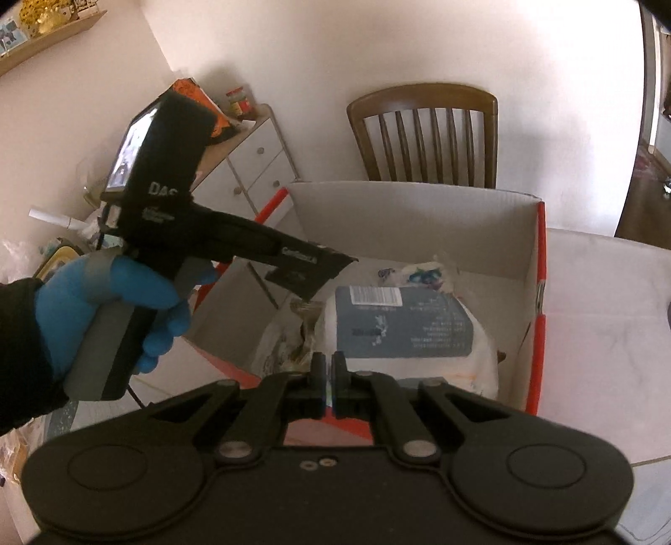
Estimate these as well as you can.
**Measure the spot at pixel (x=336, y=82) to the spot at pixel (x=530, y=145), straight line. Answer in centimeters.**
~65.0 centimeters

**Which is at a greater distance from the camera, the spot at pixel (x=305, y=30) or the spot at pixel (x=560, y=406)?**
The spot at pixel (x=305, y=30)

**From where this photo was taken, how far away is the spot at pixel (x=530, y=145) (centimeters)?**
~76.6 centimeters

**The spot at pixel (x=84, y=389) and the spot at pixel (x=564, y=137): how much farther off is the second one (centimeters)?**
~55.2 centimeters

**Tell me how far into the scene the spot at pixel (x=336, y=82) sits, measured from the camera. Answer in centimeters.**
~83.2 centimeters

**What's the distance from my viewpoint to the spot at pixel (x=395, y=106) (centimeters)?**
~80.8 centimeters

